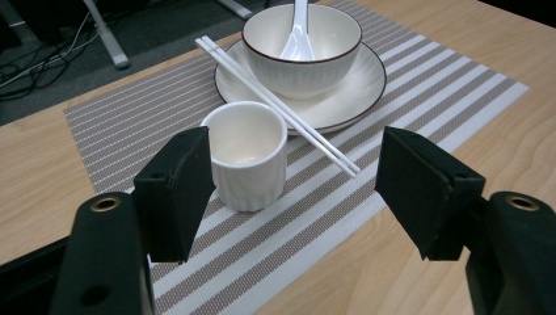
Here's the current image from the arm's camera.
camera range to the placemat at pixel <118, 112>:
32 cm
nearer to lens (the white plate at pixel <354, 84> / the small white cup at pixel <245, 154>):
the small white cup
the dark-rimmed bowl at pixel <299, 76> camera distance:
25 cm
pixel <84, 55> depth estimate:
154 cm
